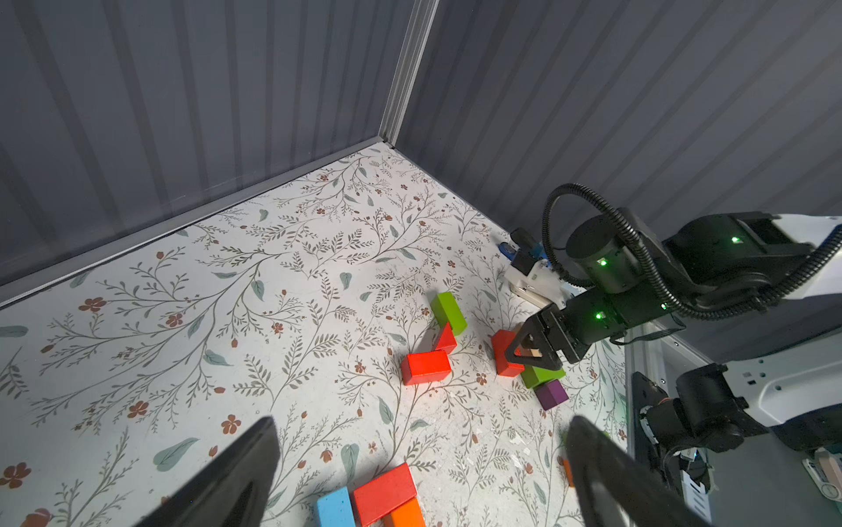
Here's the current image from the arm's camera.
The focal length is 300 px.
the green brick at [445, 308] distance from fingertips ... 360 millimeters
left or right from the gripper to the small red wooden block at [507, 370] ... Right
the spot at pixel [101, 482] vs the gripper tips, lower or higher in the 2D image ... Lower
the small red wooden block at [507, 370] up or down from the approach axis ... Down
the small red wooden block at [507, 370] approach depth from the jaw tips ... 264 millimeters
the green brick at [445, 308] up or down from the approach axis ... Down
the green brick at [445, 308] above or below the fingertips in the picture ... Above
